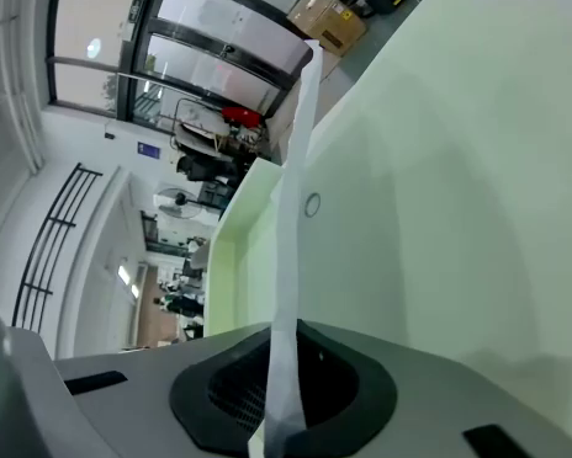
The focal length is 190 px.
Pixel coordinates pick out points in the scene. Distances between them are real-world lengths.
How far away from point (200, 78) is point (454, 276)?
351.4 cm

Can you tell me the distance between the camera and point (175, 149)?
116.89 inches

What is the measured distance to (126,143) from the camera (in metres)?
2.671

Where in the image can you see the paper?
(294,275)

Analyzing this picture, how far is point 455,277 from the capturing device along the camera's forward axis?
8.2 centimetres

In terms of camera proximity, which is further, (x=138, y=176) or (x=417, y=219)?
(x=138, y=176)

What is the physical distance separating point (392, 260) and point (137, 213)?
6.215 metres

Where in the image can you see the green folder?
[478, 224]

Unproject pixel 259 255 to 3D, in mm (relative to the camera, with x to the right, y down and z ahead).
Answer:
(-41, 42, 288)

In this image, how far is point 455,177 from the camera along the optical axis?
0.090 m

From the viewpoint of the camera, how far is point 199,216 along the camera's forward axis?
13.226ft

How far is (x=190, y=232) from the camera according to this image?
455.1 cm

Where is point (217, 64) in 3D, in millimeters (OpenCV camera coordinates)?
(-1017, -2427, 2146)

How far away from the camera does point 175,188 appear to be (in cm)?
377.7

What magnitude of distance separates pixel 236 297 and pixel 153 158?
3.980 meters

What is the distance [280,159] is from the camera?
2240 millimetres

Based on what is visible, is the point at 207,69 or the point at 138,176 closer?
the point at 207,69

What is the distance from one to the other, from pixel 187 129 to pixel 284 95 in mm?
1600

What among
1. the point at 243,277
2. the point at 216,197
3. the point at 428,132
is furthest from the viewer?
the point at 216,197
